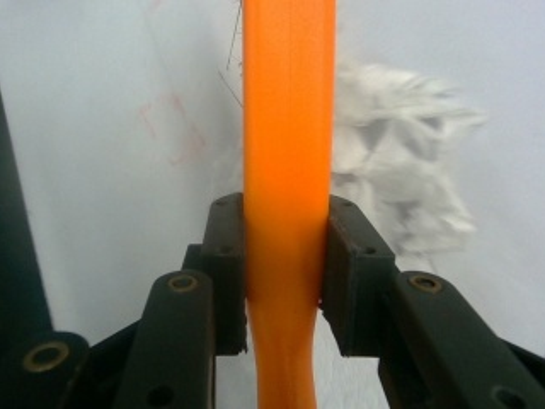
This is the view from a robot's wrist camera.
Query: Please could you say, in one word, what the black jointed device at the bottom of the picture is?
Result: Gripper
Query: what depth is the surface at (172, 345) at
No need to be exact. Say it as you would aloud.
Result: five centimetres
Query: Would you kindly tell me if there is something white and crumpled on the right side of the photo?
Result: Yes, there is.
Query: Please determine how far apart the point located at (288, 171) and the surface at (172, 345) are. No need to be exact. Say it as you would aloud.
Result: five centimetres
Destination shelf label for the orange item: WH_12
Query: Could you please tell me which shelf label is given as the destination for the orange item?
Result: WH_12
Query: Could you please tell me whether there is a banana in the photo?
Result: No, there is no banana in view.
